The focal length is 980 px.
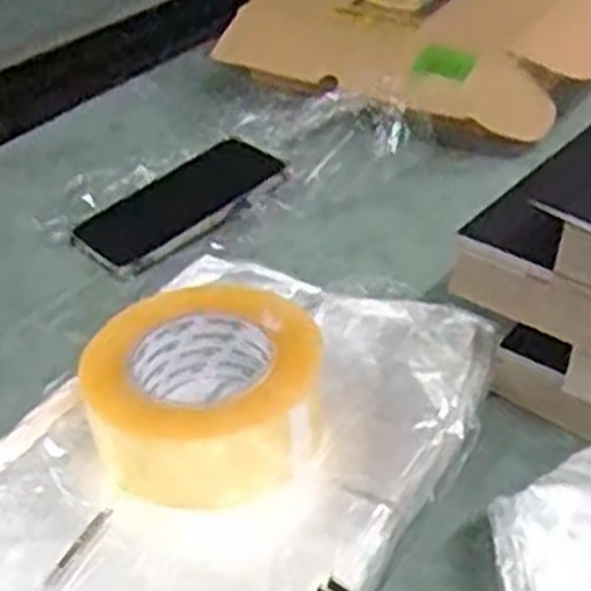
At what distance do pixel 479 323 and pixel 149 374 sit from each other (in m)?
0.203

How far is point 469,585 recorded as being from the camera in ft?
1.692

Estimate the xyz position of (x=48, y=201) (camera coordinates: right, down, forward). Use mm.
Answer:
(-205, -79, 809)

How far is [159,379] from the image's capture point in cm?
58.2

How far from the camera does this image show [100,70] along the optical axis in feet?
5.365

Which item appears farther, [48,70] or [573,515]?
[48,70]

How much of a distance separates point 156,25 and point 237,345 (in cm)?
110.7

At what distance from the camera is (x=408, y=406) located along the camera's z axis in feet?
1.852

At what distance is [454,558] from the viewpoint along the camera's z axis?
51.9 centimetres

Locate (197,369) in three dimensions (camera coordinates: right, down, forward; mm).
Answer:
(-59, 45, 594)

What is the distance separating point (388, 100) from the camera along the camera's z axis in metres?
0.808

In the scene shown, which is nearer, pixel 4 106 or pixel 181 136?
pixel 181 136

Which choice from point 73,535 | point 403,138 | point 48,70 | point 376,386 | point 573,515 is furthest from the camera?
point 48,70

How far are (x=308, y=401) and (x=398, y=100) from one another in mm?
331

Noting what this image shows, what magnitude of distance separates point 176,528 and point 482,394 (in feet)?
0.641

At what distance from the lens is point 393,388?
0.577 m

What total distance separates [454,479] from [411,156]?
321 mm

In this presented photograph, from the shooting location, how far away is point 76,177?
83.5 centimetres

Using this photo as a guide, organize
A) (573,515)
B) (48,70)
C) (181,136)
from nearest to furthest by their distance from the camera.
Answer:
(573,515)
(181,136)
(48,70)

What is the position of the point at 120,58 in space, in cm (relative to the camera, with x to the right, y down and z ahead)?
(-29.2, -39.4, 162.8)

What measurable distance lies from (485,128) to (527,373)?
0.270 m

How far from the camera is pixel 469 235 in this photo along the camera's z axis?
1.773 feet

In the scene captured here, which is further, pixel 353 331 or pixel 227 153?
pixel 227 153
